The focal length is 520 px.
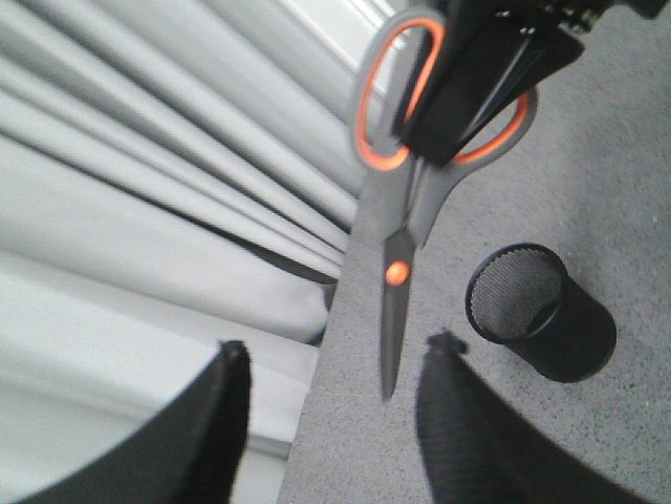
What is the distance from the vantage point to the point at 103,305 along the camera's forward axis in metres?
0.53

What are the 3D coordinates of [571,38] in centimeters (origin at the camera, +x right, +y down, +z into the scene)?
(8.9, -7.3, 19.8)

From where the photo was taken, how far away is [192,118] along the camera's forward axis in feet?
2.28

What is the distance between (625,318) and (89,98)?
597 mm

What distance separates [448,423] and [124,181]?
0.58 meters

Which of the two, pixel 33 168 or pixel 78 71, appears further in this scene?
pixel 78 71

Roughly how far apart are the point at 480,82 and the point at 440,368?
0.14m

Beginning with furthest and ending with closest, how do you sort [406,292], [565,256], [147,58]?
[147,58], [565,256], [406,292]

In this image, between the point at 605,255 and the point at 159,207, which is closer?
the point at 605,255

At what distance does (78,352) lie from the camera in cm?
51.7

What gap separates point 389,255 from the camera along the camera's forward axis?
9.30 inches

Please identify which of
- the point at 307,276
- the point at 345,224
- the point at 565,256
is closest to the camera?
the point at 565,256

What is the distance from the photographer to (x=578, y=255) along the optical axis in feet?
1.66

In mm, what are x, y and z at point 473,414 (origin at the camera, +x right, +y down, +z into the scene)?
(22, 29, 82)

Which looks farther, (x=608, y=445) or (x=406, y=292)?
(x=608, y=445)

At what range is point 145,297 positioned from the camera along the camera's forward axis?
571mm

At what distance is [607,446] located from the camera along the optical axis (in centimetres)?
40.1

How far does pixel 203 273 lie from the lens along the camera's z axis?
0.66 metres

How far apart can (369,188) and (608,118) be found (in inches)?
14.48

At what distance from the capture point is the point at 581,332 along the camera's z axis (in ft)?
1.39

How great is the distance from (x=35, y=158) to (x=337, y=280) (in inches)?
17.16

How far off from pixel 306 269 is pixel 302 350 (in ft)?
0.42

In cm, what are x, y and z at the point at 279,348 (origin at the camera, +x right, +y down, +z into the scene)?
(-7.4, 15.2, 67.2)
